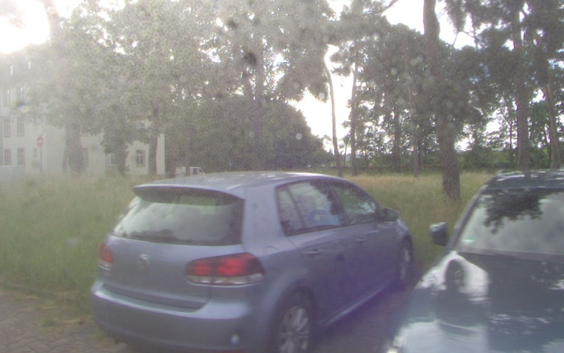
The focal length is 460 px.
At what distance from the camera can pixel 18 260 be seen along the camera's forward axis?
5.82 metres

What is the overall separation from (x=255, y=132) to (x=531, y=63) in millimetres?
14164

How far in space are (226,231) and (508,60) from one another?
20.4 feet

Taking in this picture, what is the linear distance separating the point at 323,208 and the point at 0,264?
462 centimetres

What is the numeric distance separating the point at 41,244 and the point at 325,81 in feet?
56.5

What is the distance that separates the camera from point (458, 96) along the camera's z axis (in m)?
7.31

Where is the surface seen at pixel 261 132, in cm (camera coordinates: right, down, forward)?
(-99, -209, 2254)

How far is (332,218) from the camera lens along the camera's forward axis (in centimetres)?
413

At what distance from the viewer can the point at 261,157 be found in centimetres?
2253

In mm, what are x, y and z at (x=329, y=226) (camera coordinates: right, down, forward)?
(427, 428, 4044)

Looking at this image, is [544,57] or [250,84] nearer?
[544,57]

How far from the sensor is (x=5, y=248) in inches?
262

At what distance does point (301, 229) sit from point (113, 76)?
28.5m

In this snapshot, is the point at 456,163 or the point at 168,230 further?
the point at 456,163

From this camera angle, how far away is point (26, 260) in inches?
235

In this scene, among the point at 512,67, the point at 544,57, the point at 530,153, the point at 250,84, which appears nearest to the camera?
the point at 512,67

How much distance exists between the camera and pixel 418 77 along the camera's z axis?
49.7 meters

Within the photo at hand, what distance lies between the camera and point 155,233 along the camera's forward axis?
11.4ft

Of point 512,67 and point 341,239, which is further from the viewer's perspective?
point 512,67

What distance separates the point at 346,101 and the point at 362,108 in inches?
134

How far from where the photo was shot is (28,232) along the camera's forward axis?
665 cm

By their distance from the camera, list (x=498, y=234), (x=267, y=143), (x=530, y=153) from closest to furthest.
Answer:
(x=498, y=234), (x=530, y=153), (x=267, y=143)

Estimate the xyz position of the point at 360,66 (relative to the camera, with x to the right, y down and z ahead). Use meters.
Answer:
(1.22, -1.63, 6.97)
